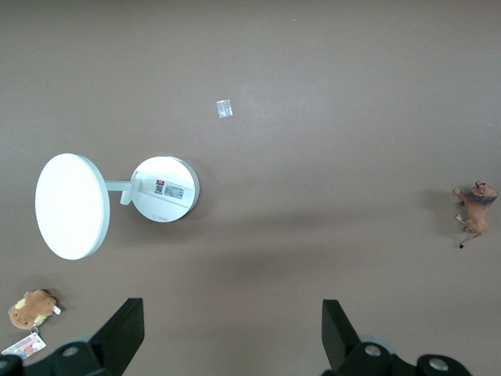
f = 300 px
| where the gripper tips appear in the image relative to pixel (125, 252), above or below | below |
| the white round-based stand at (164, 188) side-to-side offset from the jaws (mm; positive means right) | -146 |
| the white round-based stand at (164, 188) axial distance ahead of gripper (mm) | 375 |
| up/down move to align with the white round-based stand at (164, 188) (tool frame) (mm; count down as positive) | -35 |
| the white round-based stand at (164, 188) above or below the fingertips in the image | above |
